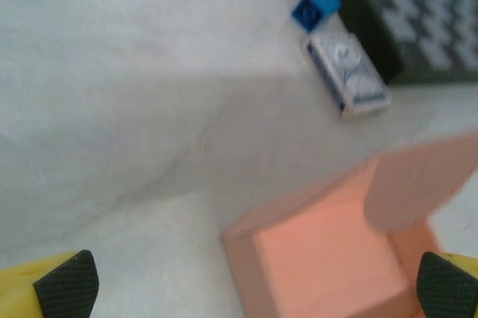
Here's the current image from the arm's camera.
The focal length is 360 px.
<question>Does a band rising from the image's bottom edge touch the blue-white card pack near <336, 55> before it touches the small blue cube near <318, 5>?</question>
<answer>yes</answer>
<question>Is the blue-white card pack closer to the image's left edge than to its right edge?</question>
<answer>no</answer>
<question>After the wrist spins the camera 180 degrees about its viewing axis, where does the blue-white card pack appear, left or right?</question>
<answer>left</answer>
